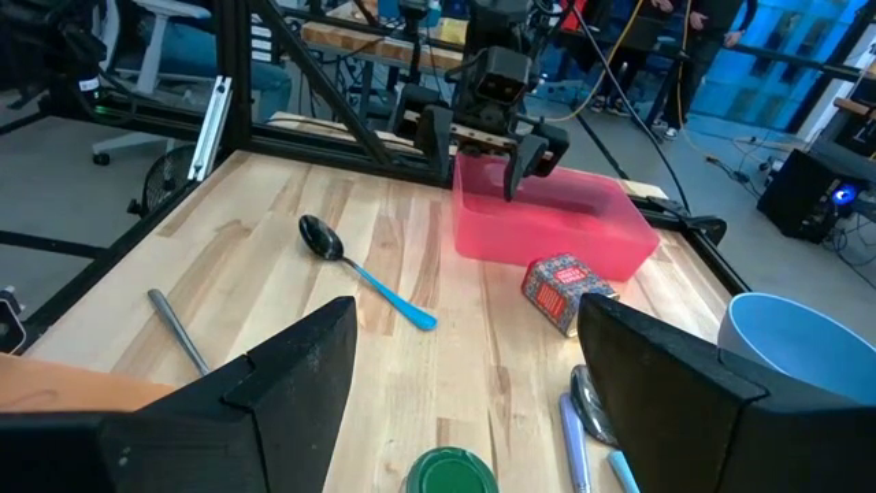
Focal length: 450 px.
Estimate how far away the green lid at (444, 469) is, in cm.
21.9
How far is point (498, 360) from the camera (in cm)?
42.2
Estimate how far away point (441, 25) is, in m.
1.722
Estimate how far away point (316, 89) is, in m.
0.620
